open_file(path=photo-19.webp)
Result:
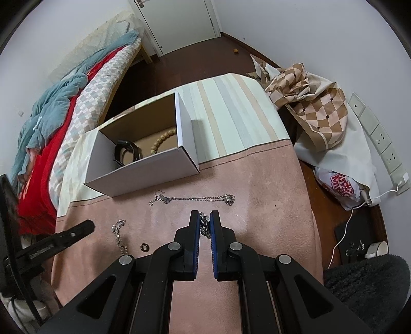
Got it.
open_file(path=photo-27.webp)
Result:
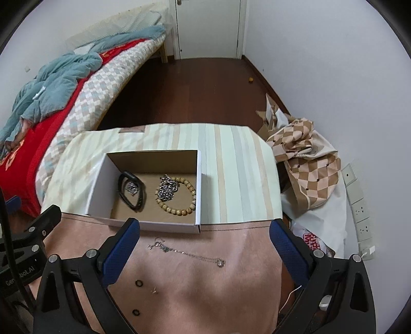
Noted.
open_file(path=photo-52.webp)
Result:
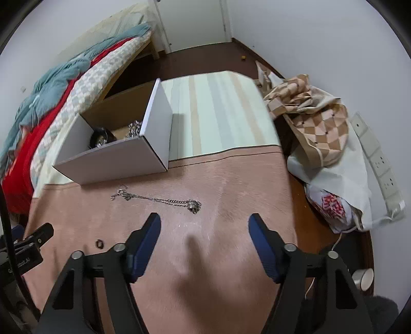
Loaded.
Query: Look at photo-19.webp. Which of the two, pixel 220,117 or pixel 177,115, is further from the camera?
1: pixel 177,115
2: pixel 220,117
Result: 2
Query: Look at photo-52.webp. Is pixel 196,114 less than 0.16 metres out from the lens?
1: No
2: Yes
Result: 1
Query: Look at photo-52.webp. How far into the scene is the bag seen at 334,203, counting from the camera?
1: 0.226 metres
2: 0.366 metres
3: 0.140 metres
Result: 2
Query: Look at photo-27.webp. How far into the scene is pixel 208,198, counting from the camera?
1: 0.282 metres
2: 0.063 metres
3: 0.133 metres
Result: 1
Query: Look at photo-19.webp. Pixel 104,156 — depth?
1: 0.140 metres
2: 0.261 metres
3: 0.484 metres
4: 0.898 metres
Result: 2
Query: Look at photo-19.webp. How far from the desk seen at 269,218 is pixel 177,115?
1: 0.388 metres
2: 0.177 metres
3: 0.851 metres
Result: 2
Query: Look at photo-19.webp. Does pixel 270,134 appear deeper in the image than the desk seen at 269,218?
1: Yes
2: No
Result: 1
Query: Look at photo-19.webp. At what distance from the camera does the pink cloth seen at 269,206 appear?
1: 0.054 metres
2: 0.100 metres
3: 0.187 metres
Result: 3
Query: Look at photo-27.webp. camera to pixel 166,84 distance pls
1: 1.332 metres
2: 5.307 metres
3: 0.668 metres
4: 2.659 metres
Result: 1
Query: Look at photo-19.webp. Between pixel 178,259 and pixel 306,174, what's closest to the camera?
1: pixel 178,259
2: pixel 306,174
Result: 1
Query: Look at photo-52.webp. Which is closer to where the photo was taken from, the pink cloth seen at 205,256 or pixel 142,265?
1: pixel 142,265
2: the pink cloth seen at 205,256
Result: 1
